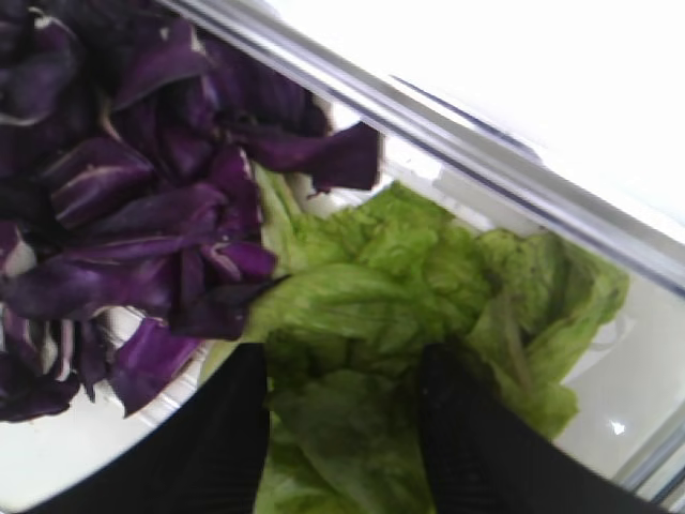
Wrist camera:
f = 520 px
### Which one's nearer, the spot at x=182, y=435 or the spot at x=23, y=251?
the spot at x=182, y=435

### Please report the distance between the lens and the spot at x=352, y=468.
120 millimetres

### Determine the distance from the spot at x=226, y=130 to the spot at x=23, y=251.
63 millimetres

